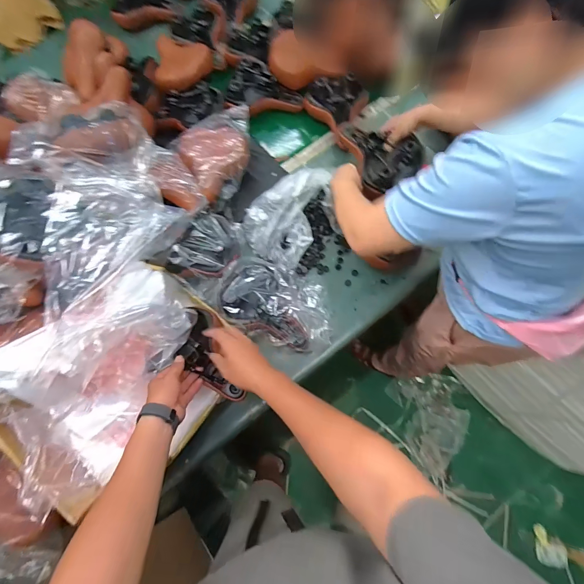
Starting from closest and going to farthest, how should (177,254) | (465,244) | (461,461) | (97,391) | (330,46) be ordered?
(465,244), (97,391), (177,254), (330,46), (461,461)

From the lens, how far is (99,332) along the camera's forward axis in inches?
23.81

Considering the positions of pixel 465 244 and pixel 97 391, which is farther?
pixel 97 391

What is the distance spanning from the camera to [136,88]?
1.03m

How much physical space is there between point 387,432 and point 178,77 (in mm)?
1457

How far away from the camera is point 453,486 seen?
1318 millimetres

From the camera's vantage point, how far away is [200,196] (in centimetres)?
81.2

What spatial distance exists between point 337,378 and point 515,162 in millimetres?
1149

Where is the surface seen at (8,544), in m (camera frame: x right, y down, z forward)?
(-0.580, 0.518, 0.716)

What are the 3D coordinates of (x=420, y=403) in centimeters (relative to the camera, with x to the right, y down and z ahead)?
(52.5, 45.5, 142.8)

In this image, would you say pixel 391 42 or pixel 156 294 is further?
pixel 391 42

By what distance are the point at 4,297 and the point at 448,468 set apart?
1493mm

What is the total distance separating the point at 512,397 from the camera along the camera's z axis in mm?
1219

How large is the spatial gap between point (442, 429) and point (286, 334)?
0.94 m

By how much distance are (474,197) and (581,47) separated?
0.20 m

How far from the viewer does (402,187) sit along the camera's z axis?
0.57 metres

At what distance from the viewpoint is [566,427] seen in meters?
1.07

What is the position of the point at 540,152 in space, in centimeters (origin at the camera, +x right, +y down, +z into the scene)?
(31.4, -17.7, 44.2)

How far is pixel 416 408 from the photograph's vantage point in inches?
56.23

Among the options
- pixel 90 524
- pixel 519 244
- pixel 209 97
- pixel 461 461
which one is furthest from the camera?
pixel 461 461

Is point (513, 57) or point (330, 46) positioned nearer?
point (513, 57)

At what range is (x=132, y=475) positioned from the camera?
19.65 inches

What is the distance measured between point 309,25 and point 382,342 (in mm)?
1207
